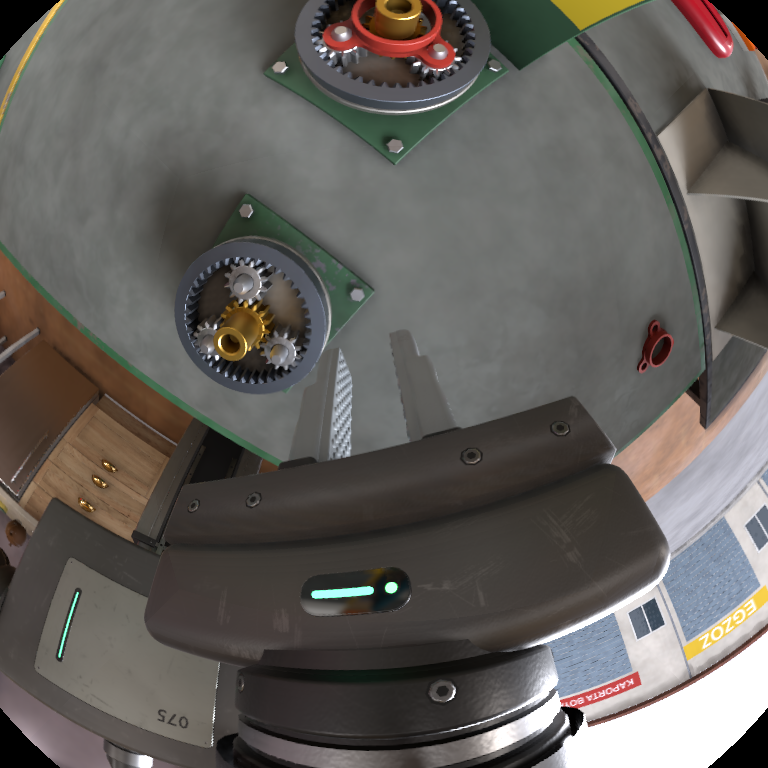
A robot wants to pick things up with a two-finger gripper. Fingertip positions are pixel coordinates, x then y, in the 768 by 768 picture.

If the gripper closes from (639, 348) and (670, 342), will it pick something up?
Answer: Yes

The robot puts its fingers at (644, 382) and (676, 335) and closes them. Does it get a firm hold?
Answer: No

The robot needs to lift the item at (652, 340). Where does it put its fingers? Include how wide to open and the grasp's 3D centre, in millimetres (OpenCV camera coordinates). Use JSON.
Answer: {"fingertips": [[633, 374], [666, 323]], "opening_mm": 88, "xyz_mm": [362, -47, 297]}

